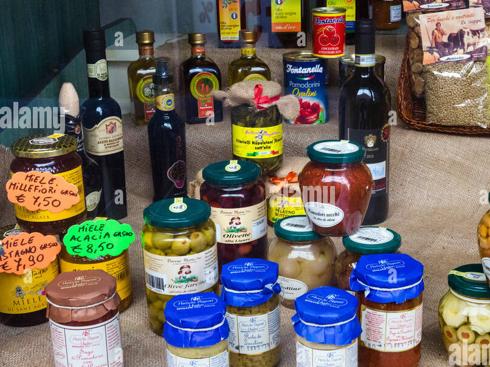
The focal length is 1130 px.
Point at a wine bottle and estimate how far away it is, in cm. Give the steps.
Position in the image: (368, 118)
Endpoints: (358, 20), (379, 222)
Size in pixels = sqrt((379 - 358)^2 + (222 - 20)^2) = 203 px
Physical size ≈ 28.2 cm
Depth = focal length * physical size / size in pixels = 1130 * 28.2 / 203 = 157.0 cm
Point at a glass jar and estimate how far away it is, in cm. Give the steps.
Position in the image: (176, 253)
Endpoints: (160, 334), (186, 198)
Size in pixels = sqrt((186 - 160)^2 + (334 - 198)^2) = 138 px
Physical size ≈ 15.9 cm
Depth = focal length * physical size / size in pixels = 1130 * 15.9 / 138 = 130.2 cm
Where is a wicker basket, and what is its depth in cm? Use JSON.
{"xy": [418, 104], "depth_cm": 173.9}
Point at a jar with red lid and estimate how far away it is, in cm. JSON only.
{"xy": [85, 332], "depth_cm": 120.5}
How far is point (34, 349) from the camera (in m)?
1.338
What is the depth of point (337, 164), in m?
1.373
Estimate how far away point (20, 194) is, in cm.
134.1
